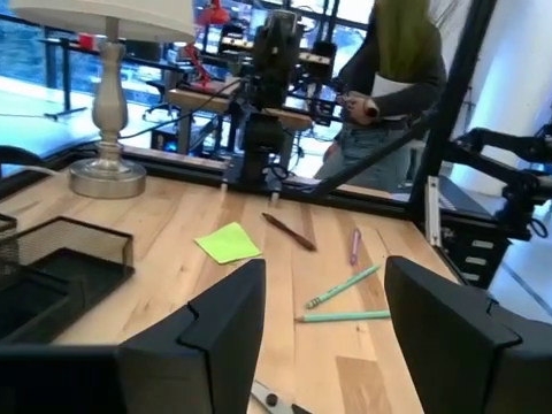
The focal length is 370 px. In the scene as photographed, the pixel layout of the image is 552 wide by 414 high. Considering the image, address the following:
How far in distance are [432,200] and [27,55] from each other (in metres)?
4.739

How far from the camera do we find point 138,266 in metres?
0.483

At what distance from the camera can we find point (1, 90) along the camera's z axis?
4.231 meters

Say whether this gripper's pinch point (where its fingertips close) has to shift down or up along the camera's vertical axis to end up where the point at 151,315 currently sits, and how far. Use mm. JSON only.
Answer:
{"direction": "down", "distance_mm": 95}

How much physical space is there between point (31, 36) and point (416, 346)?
5061 millimetres

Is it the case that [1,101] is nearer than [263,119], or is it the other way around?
[263,119]

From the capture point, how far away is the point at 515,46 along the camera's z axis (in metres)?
3.586

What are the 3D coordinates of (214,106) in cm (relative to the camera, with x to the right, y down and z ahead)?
(-33.6, -55.4, 207.1)

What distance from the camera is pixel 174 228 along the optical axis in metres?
0.591

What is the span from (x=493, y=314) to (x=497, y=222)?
90.5cm

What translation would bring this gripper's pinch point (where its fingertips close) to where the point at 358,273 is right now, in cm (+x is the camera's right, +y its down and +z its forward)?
(11.0, 8.0, 45.2)

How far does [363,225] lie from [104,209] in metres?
0.471

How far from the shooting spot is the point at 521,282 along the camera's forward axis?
274.3cm

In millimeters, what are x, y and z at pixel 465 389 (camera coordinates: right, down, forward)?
(34, 33, 65)

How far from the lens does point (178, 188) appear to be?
75.0 cm

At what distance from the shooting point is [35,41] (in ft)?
13.267

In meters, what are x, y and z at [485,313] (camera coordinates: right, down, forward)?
(0.039, 0.020, 0.067)

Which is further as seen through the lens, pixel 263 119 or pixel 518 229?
pixel 518 229

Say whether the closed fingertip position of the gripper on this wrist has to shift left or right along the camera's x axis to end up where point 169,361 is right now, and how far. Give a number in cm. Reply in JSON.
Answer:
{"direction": "left", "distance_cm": 2.9}

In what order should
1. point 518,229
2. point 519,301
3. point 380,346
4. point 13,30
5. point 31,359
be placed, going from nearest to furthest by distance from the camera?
point 31,359
point 380,346
point 518,229
point 519,301
point 13,30

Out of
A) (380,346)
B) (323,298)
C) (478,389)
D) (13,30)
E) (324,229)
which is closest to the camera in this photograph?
(478,389)

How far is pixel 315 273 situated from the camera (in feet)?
1.771

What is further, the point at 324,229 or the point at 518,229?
the point at 518,229

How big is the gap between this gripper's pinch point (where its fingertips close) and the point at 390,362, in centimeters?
33.7

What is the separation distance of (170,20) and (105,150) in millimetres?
253

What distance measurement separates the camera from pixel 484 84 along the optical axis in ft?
12.570

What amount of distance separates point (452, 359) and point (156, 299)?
0.404 metres
